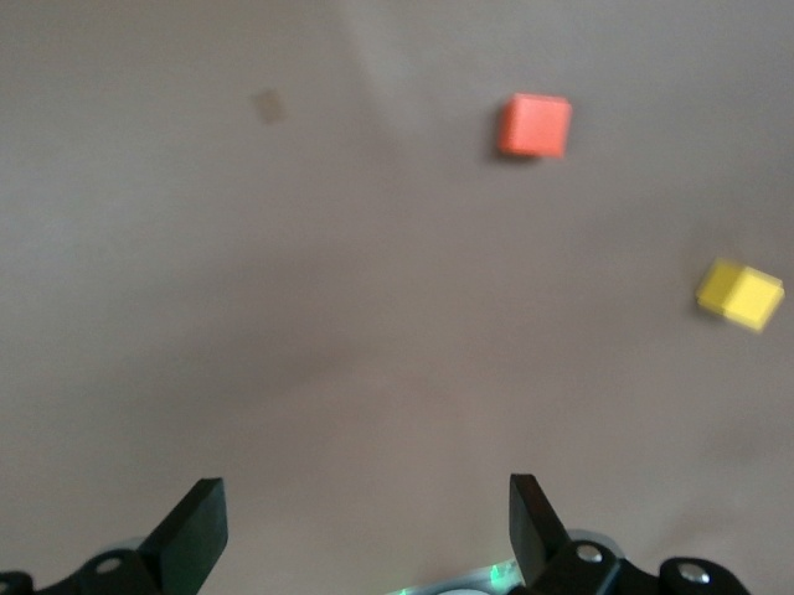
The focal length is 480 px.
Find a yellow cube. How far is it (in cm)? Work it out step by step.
Pixel: (737, 291)
Edge pixels: (729, 319), (751, 268)
Apparent size = √((751 - 729)² + (319 - 268)²) = 56 px
True size ≈ 5.8 cm
Distance from the camera = focal length · true size / apparent size = 480 · 5.8 / 56 = 49.7 cm
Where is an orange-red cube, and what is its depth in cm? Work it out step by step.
Pixel: (536, 120)
Edge pixels: (532, 155), (537, 95)
Apparent size = √((537 - 532)² + (155 - 95)²) = 60 px
True size ≈ 5.2 cm
Distance from the camera = focal length · true size / apparent size = 480 · 5.2 / 60 = 41.6 cm
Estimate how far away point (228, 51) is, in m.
0.453
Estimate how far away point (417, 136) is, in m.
0.485
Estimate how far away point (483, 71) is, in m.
0.470
